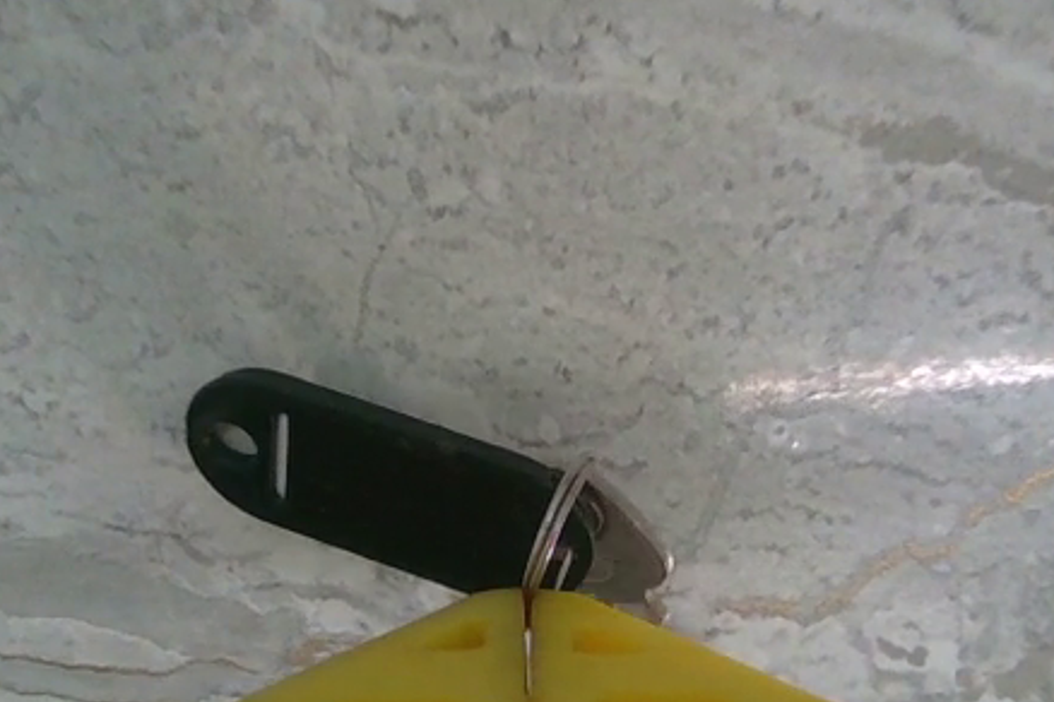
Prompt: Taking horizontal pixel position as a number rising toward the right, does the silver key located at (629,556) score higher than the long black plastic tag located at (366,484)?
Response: yes

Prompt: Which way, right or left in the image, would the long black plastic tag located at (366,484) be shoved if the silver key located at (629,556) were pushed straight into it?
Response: left

